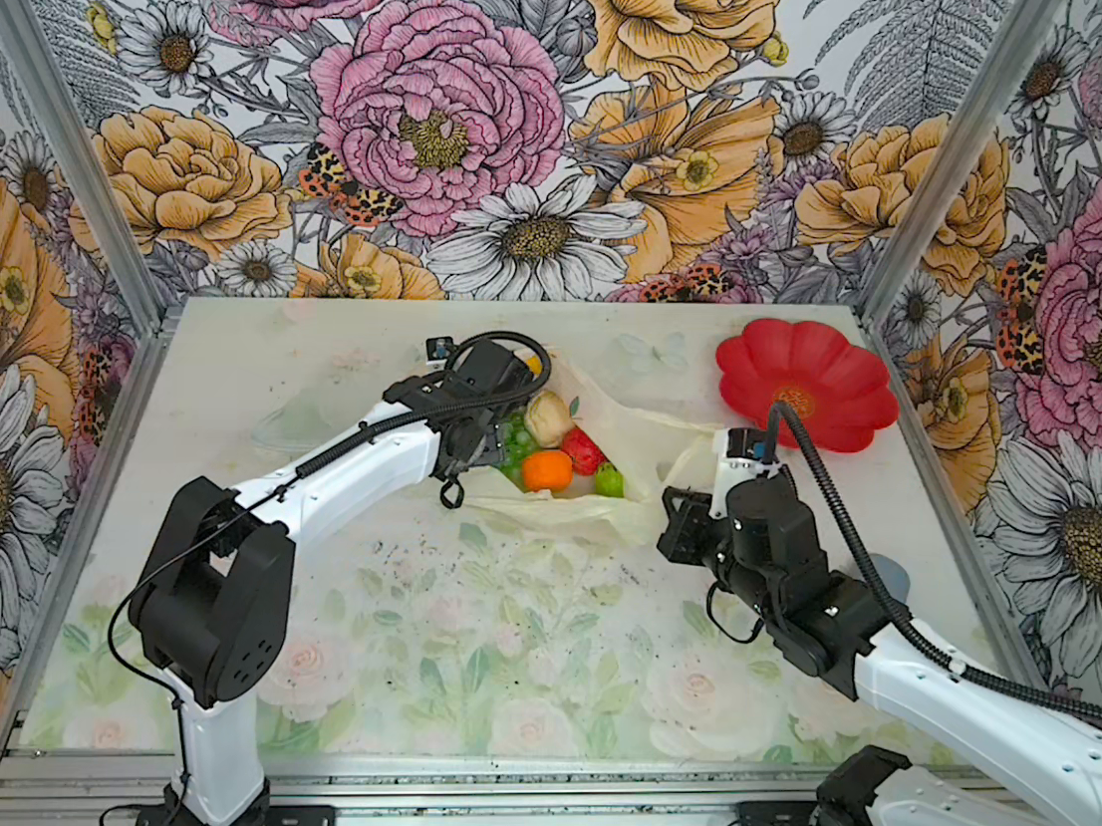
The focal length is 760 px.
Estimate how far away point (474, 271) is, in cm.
121.9
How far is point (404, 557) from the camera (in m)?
0.959
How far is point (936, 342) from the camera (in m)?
1.122
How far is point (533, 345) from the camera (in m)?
0.801
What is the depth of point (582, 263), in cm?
121.4
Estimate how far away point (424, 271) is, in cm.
122.5
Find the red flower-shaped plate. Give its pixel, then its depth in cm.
(836, 391), 113.7 cm
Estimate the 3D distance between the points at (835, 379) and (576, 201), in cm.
47.4
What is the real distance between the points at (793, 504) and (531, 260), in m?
0.682
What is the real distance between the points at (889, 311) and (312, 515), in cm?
108.4
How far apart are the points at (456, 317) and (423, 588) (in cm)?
47.9
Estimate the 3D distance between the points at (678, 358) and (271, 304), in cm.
67.1
